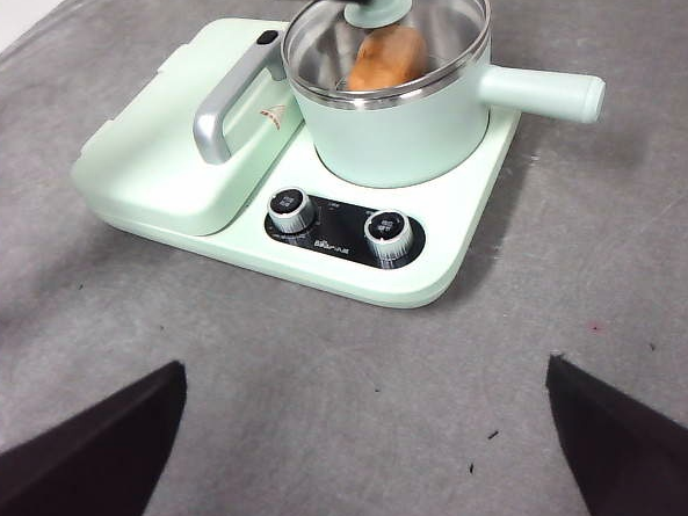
The potato at pixel column 386, row 58 and pixel column 663, row 67: which one is nearer to the camera?
The potato at pixel column 386, row 58.
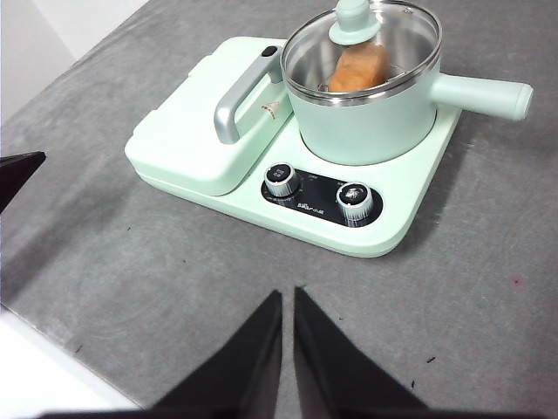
Pixel column 97, row 164 and the potato at pixel column 357, row 71: which one is nearer to the camera?
The potato at pixel column 357, row 71.
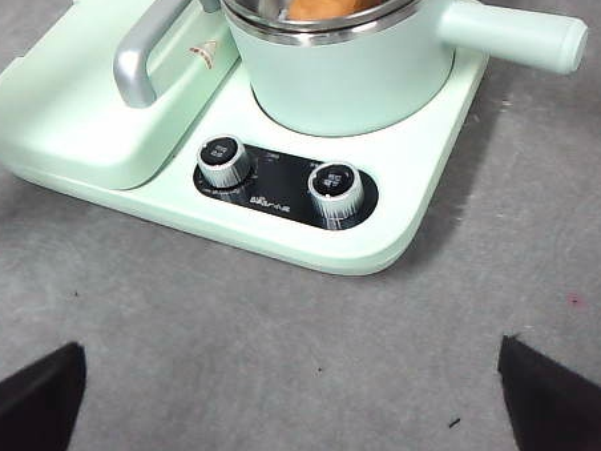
The steamer at pixel column 346, row 67 and pixel column 271, row 145: which one is nearer to the camera?
The steamer at pixel column 346, row 67.
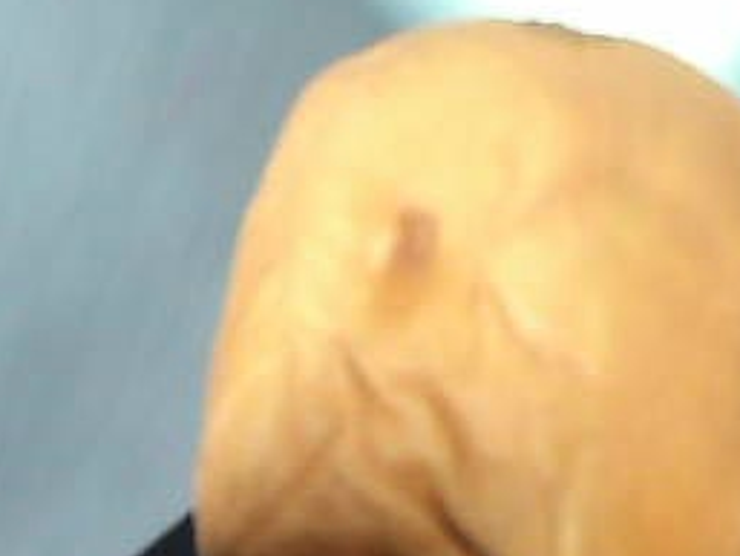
Pixel column 211, row 254 and the potato at pixel column 516, row 473: which one is nearer to the camera?
The potato at pixel column 516, row 473.
